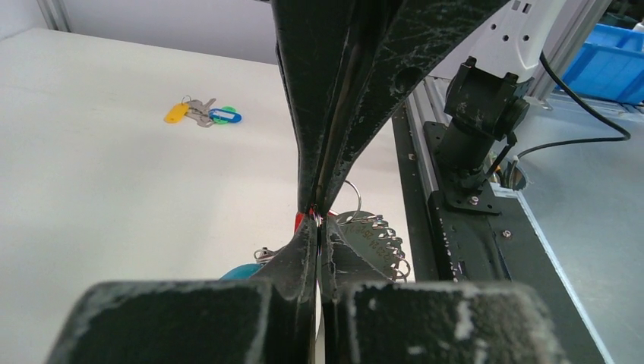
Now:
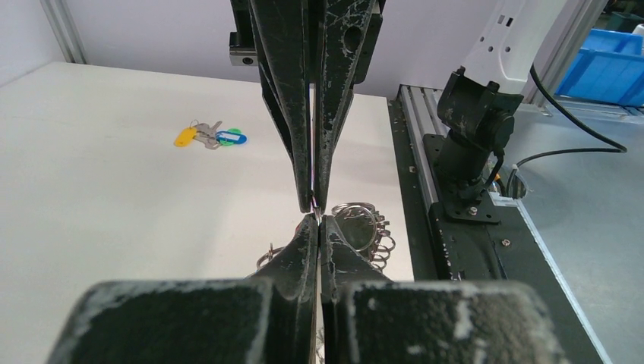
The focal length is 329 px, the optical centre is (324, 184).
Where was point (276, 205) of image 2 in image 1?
[271, 188]
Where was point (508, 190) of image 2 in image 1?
[507, 182]
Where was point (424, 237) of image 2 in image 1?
[424, 226]
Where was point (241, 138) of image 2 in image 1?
[236, 117]
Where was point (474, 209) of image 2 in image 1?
[475, 199]
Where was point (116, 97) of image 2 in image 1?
[103, 69]
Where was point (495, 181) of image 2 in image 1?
[495, 172]
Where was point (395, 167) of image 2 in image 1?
[394, 155]
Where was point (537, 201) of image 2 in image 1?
[537, 193]
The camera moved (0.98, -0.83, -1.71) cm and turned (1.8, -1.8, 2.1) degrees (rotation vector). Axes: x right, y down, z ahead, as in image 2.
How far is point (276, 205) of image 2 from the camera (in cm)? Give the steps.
Match in image 1: (271, 188)
Lens distortion: small
With the camera's turn undone = (271, 188) rotated by (-1.8, 1.8, -2.1) degrees = (282, 200)
Parallax in x = 282 − 276 = 6 px, too small to triangulate
Estimated depth ≈ 41.3 cm
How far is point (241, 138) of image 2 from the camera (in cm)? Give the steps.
Match in image 1: (236, 117)
Lens distortion: small
With the camera's turn undone = (236, 117) rotated by (-1.8, 1.8, -2.1) degrees = (245, 131)
Parallax in y = 131 − 138 = -7 px, too small to triangulate
Estimated depth ≈ 51.3 cm
